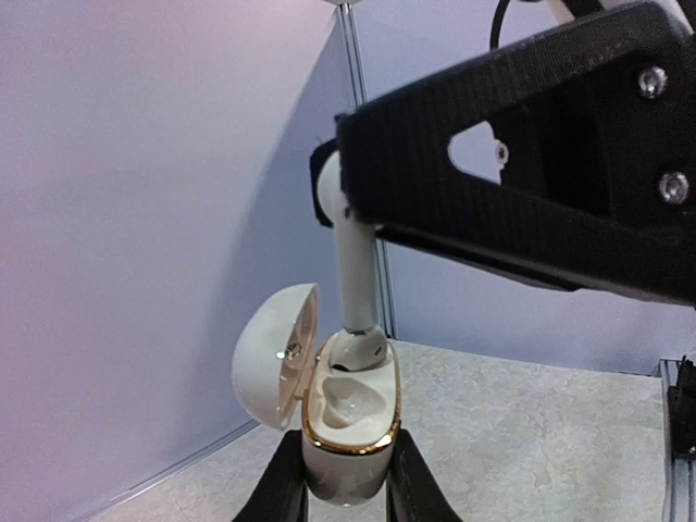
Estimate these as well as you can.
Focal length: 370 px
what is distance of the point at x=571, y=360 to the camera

724 millimeters

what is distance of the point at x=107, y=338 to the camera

488 millimeters

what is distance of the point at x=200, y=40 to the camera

581 millimeters

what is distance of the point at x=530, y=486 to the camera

409 millimeters

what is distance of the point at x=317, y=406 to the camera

78 millimeters

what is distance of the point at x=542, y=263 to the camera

49 millimeters

